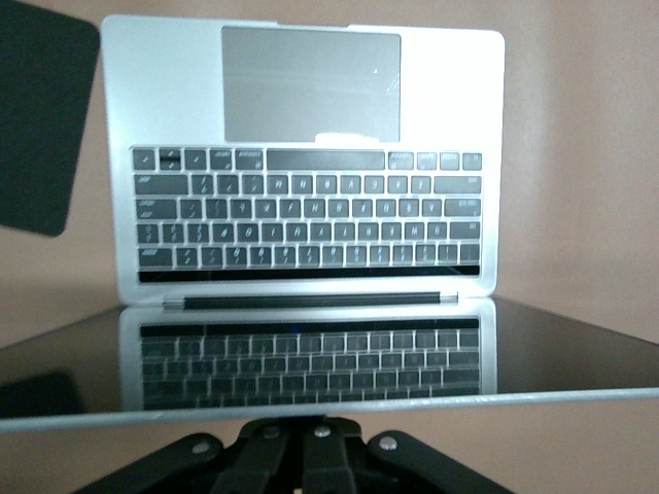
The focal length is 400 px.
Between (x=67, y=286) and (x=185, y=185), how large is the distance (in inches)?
4.76

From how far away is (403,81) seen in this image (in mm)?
308

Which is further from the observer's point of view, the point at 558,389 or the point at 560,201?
the point at 560,201

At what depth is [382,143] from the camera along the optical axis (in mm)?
310

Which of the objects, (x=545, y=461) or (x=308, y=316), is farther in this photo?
(x=545, y=461)

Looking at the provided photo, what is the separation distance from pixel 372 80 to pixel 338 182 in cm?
8.2

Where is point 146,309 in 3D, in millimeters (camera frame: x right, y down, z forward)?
(-144, 45, 308)

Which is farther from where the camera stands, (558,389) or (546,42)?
(546,42)

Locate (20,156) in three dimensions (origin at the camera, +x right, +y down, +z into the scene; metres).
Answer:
(-0.231, -0.070, 0.292)

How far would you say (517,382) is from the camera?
26.0 cm

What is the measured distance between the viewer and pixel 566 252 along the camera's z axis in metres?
0.338

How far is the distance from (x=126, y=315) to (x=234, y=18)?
0.240 metres

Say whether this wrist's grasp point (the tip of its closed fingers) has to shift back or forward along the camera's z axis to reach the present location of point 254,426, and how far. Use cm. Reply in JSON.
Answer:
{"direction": "back", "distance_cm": 3.4}

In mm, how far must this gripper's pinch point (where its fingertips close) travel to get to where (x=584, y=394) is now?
112

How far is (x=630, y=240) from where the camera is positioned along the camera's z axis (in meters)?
0.342

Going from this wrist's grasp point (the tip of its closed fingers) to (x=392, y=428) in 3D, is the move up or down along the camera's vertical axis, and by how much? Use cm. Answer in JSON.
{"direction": "down", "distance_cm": 9.0}

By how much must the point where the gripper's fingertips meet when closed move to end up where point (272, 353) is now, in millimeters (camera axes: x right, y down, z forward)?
(-35, 14, 135)

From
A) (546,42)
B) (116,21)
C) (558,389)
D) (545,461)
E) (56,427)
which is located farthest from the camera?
(545,461)

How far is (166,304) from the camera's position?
310mm

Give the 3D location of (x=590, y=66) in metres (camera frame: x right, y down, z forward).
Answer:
(0.211, -0.151, 0.323)

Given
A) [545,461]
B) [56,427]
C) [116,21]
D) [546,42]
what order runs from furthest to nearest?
[545,461]
[546,42]
[116,21]
[56,427]

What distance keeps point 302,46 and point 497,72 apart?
15.5cm

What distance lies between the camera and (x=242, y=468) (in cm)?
9.5

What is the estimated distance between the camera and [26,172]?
0.293 m

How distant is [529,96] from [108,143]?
0.332 meters

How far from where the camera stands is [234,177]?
302 millimetres

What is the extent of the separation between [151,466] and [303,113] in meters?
0.258
